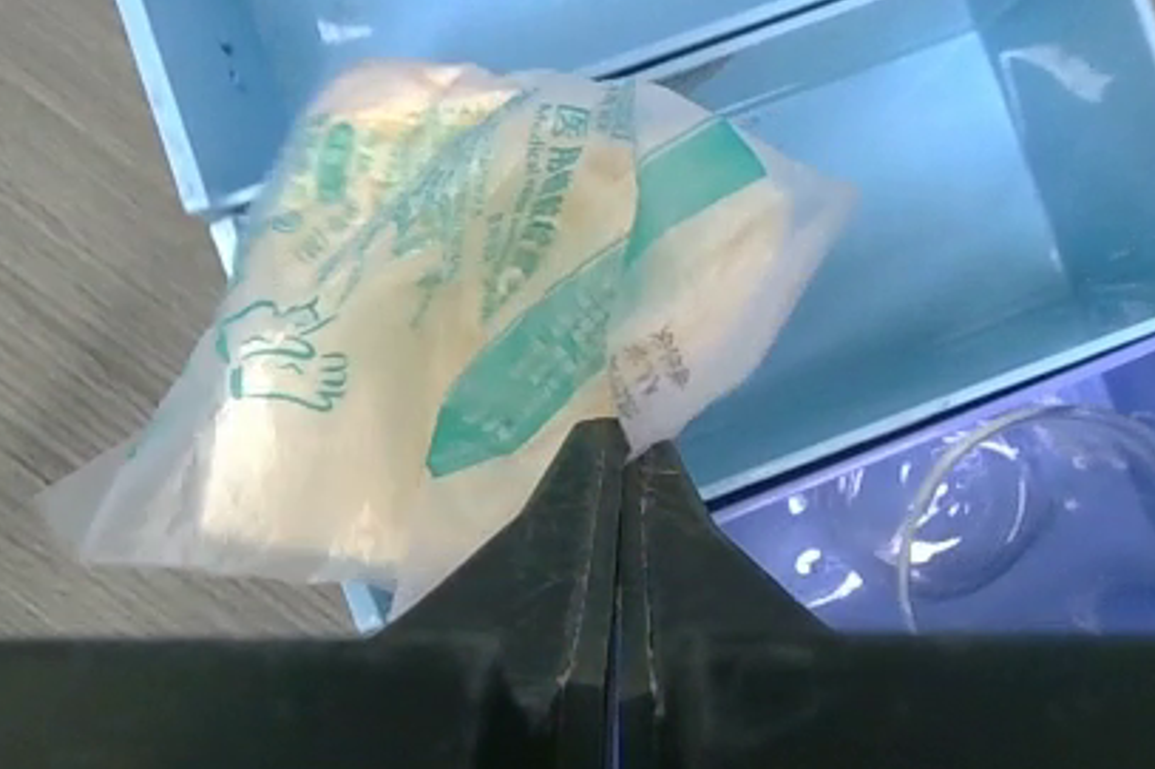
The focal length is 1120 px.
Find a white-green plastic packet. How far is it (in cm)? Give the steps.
Location: (486, 259)
Edge pixels: (301, 581), (635, 84)
Apparent size = √((635 - 301)² + (581 - 84)²) = 599 px
True size ≈ 8.5 cm
Depth = focal length · true size / apparent size = 1120 · 8.5 / 599 = 15.9 cm
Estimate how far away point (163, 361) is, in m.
0.26
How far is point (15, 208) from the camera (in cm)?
25.9
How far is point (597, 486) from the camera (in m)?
0.12
